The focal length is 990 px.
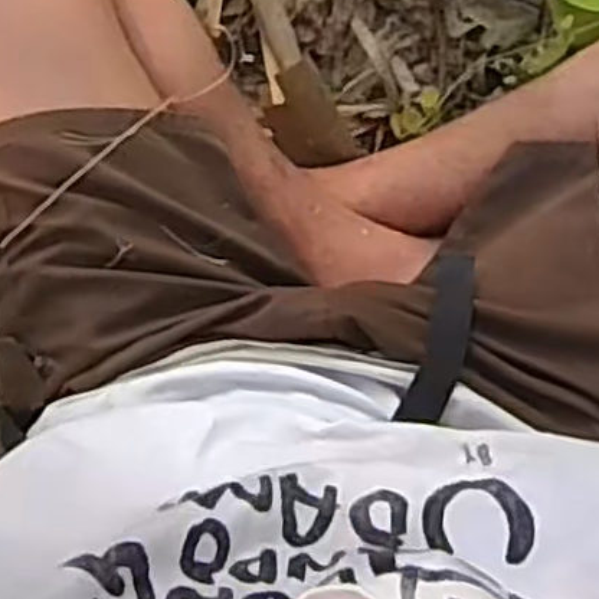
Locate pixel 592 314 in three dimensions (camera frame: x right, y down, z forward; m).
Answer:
(0.173, 0.009, 0.605)

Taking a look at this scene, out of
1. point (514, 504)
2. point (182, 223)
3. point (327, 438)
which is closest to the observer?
point (514, 504)

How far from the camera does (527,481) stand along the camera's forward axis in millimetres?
425

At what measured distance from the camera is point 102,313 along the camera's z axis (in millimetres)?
595

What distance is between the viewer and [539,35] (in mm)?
789

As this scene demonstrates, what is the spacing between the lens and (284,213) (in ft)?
2.256

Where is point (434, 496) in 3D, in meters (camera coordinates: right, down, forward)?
(0.057, 0.084, 0.432)

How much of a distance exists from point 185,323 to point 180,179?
0.102 m

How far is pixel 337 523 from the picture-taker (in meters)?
0.418

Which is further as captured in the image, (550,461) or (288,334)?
(288,334)

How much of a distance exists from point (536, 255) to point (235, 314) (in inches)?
7.95

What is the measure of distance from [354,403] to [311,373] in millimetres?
33

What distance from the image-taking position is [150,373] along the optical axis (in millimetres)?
583

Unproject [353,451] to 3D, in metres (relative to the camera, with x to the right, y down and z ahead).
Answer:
(0.025, 0.072, 0.476)

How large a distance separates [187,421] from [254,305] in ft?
0.291

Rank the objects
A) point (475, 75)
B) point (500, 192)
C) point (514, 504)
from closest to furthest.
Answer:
point (514, 504), point (500, 192), point (475, 75)

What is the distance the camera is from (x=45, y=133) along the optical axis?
593mm

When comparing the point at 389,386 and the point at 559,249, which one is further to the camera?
the point at 559,249

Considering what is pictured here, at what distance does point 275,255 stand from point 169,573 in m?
0.343

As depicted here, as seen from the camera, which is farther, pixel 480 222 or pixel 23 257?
pixel 480 222

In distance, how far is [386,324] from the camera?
0.571 m

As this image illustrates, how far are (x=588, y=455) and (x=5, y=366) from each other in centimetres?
37.5

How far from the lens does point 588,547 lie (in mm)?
377
